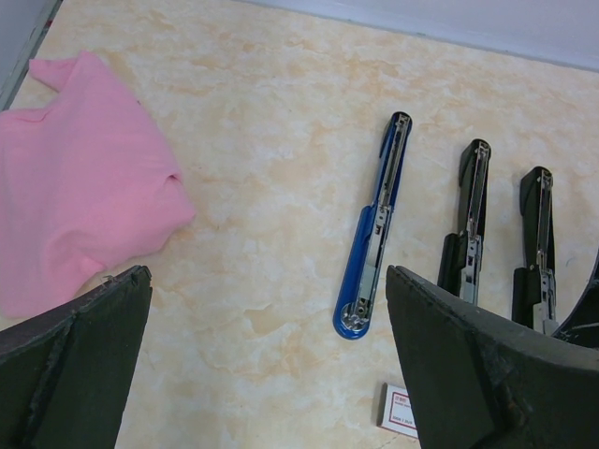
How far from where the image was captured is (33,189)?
350mm

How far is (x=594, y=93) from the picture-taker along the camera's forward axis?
65.1 cm

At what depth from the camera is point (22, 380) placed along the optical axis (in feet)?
0.223

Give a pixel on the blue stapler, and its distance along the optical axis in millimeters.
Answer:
[373,243], 436 millimeters

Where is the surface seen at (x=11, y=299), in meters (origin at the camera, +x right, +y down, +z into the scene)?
(-0.260, 0.068, 0.342)

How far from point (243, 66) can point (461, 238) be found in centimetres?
34.8

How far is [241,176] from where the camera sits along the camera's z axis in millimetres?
466

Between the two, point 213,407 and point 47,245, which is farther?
point 213,407

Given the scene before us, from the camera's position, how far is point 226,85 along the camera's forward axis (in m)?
0.517

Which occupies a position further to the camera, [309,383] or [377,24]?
[377,24]

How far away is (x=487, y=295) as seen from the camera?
1.525ft

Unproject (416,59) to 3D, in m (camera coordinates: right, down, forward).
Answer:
(0.171, -0.243, 0.608)

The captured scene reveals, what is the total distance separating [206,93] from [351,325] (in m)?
0.332

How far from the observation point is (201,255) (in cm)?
41.6

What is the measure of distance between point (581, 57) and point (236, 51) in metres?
0.554

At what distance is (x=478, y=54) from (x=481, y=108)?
110mm

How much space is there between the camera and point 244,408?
14.38 inches

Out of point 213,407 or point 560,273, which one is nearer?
point 213,407
